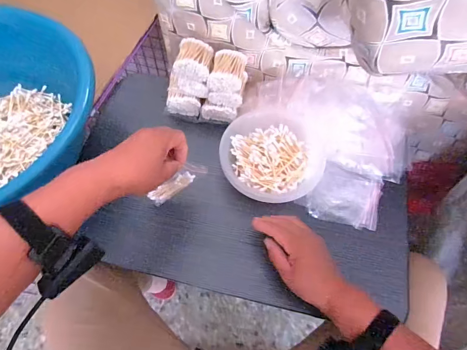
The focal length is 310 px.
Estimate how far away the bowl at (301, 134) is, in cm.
53.0
